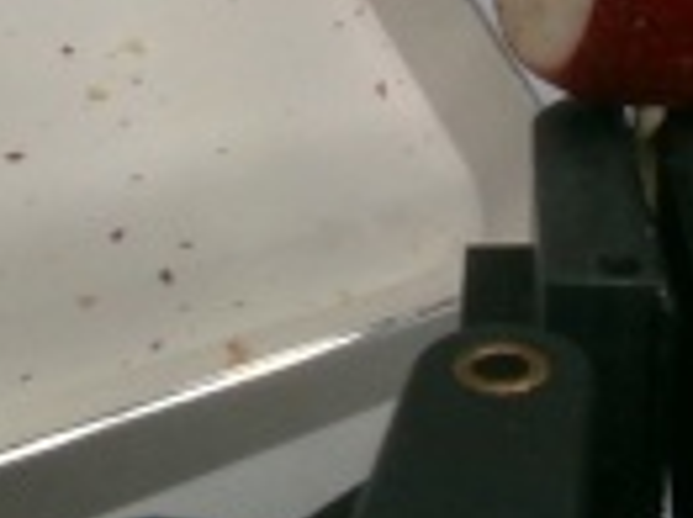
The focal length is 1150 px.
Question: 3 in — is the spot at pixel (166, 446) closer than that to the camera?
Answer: No.

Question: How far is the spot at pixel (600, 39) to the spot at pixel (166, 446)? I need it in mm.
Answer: Around 100 mm.

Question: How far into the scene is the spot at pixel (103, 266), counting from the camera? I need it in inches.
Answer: Around 6.9 in.

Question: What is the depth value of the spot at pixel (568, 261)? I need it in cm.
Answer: Around 7.8 cm.

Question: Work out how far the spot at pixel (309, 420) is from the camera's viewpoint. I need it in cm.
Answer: Around 17.6 cm.

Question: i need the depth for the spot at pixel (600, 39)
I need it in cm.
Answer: Around 8.8 cm.

